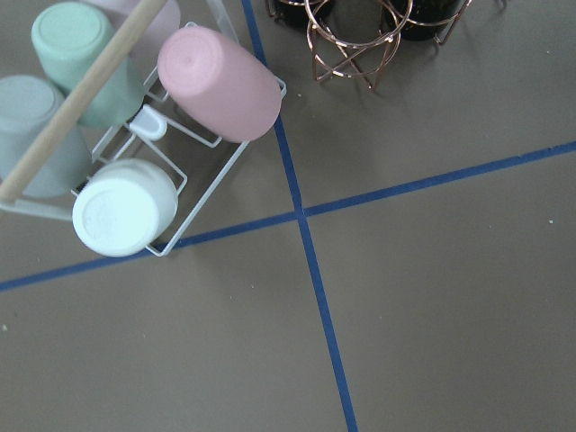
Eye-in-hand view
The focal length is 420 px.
Teleop here, how wide is the white cup at pixel (124,207) so I can set the jaws (mm)? 58 mm
